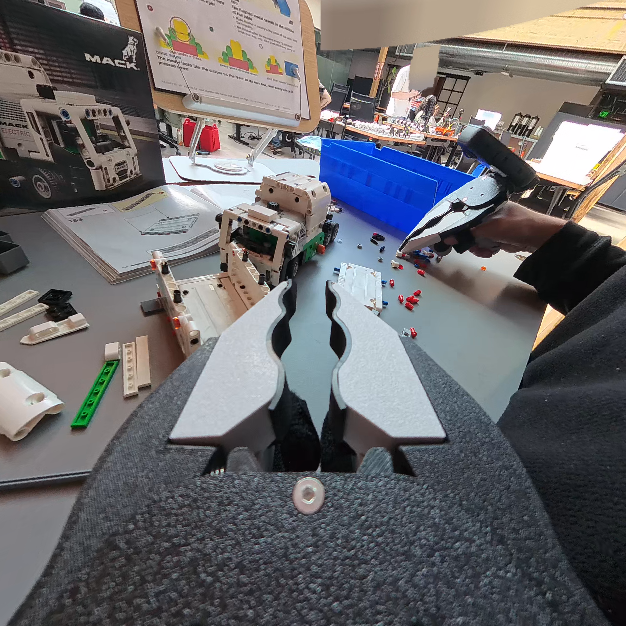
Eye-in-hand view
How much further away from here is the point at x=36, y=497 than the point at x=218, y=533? around 3.4 in
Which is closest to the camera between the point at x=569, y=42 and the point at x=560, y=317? the point at x=560, y=317
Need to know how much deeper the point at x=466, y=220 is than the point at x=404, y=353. around 10.9 in
